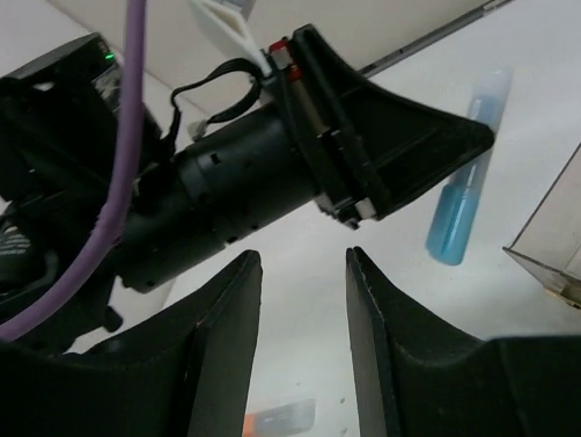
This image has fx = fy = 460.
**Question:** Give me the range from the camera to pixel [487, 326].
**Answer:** About 34.0 cm.

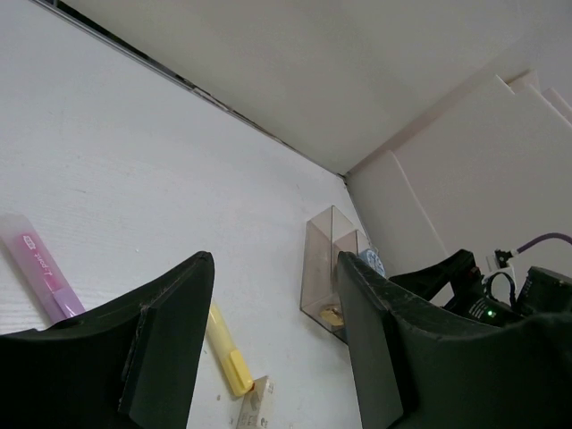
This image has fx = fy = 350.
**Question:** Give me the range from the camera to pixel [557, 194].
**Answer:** About 74.0 cm.

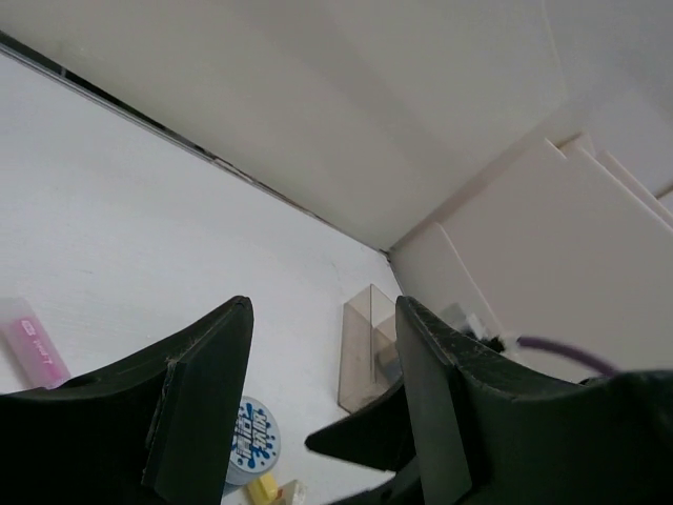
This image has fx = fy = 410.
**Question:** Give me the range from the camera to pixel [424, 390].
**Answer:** About 9.9 cm.

